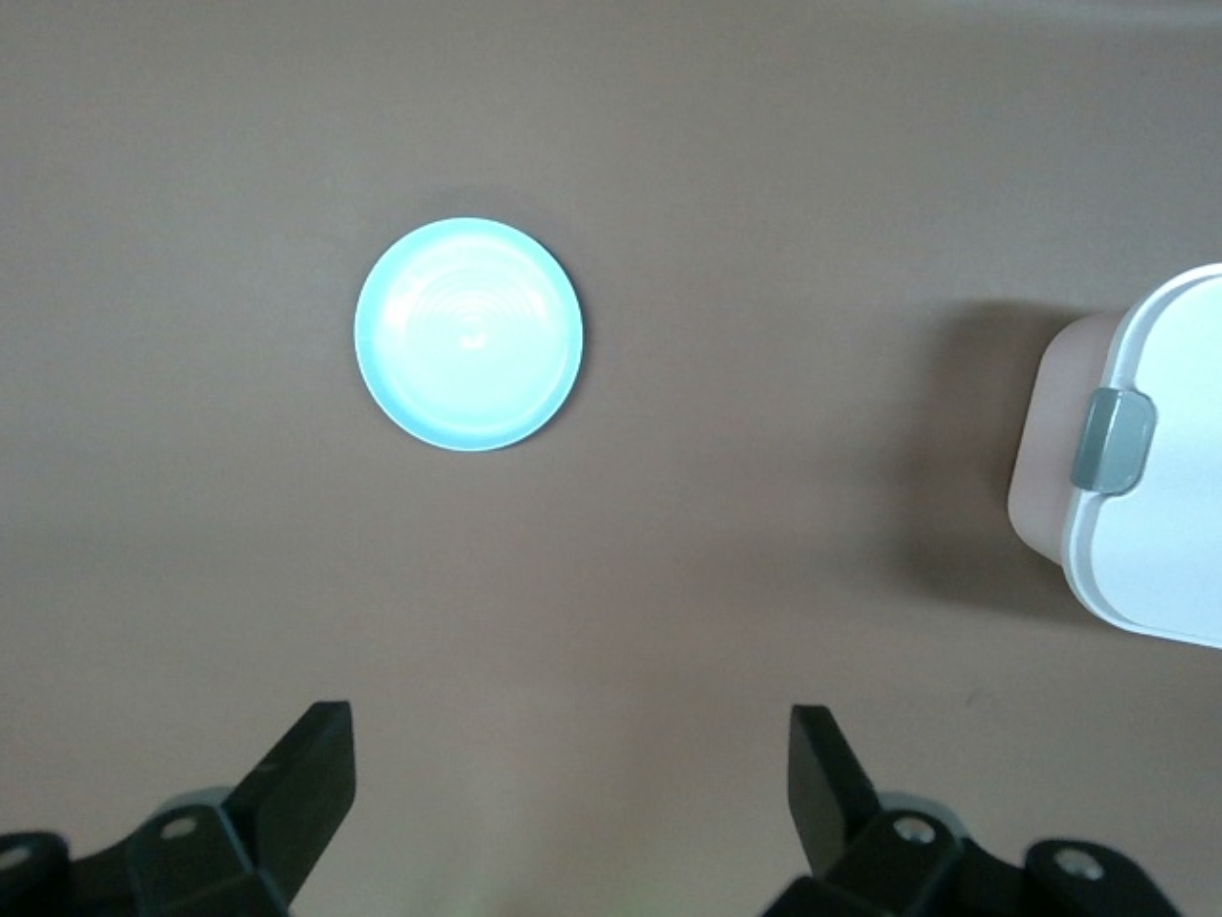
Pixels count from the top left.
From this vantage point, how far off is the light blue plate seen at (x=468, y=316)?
23.7in
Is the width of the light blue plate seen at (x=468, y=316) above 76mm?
yes
